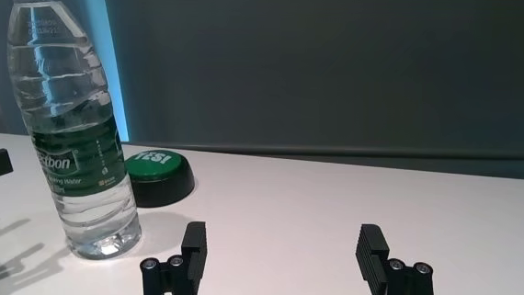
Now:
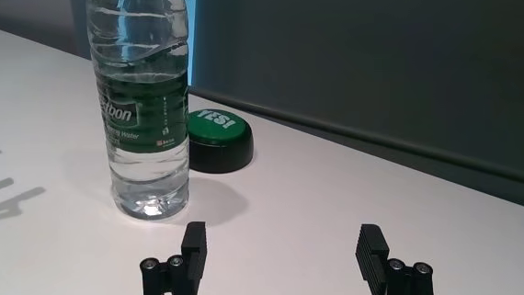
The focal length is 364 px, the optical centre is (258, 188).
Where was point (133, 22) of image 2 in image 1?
[56, 83]
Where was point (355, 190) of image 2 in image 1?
[291, 192]
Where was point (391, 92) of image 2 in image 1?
[312, 108]
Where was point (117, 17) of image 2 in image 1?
[40, 81]
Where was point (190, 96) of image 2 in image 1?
[125, 144]
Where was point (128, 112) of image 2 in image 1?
[66, 160]
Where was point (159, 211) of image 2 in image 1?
[116, 249]
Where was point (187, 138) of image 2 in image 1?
[127, 175]
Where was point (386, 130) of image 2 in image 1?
[318, 141]
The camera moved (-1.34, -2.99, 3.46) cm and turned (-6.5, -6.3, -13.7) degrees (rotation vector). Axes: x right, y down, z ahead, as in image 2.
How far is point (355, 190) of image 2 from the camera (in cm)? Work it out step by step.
In image 1: (291, 192)
Lens distortion: small
With the camera's turn undone = (291, 192) rotated by (6.5, 6.3, 13.7) degrees = (335, 163)
Shift in y = 163 − 190 = -27 px
Pixels from centre = 163 − 188 = -25 px
Depth = (focal length × move down − pixels from centre × move ahead) ÷ shift = (364 × (-2.99) − (-25) × 3.46) ÷ (-27) = (-1088.36 − (-86.5)) ÷ (-27) = -1001.86 ÷ (-27) = 37.1 cm
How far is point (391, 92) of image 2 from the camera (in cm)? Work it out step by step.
In image 1: (312, 108)
Lens distortion: small
With the camera's turn undone = (312, 108) rotated by (6.5, 6.3, 13.7) degrees = (379, 82)
Shift in x = 379 − 391 = -12 px
Pixels from centre = 379 − 258 = 121 px
Depth = (focal length × move right − pixels from centre × move ahead) ÷ shift = (364 × (-1.34) − 121 × 3.46) ÷ (-12) = (-487.76 − 418.66) ÷ (-12) = -906.42 ÷ (-12) = 75.5 cm
